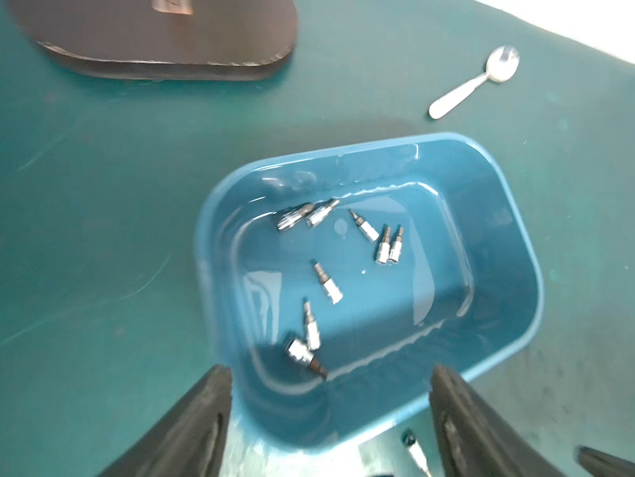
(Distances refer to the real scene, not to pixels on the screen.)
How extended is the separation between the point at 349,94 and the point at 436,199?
0.14 metres

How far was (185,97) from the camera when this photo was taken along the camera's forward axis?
232 millimetres

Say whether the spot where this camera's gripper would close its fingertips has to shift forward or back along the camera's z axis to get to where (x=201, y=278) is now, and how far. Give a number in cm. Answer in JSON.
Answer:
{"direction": "forward", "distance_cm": 5.3}

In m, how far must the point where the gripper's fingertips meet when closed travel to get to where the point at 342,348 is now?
0.13

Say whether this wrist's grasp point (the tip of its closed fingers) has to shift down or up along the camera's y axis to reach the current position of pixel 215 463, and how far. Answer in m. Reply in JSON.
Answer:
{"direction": "down", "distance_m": 0.018}

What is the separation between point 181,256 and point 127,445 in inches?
4.53

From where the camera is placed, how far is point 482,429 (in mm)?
65

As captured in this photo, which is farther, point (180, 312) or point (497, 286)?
point (497, 286)

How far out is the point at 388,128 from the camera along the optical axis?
0.903 ft

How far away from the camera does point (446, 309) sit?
0.25m

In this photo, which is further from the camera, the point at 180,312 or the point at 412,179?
the point at 412,179

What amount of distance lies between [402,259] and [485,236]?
0.07 metres

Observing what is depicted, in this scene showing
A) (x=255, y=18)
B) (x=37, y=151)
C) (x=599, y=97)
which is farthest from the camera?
(x=599, y=97)

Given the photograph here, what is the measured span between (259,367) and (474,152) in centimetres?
23.6

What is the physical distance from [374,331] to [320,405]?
68mm

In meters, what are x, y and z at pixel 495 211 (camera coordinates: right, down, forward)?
(0.153, -0.022, 0.218)

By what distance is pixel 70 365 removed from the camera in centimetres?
18.0

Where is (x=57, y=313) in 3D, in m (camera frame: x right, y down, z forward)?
(-0.168, 0.045, 0.184)

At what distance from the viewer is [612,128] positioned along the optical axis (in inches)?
14.93

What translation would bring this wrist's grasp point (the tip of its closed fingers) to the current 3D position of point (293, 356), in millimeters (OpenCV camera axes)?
(-23, 34, 108)

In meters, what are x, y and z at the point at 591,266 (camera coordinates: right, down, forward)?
(0.338, 0.032, 0.308)

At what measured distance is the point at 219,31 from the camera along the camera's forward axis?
0.23m

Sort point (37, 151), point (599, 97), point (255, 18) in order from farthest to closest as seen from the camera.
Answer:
point (599, 97), point (255, 18), point (37, 151)

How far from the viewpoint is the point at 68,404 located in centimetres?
17.6

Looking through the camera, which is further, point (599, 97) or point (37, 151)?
point (599, 97)

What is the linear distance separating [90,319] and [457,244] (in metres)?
0.30

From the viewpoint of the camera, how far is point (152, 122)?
8.72 inches
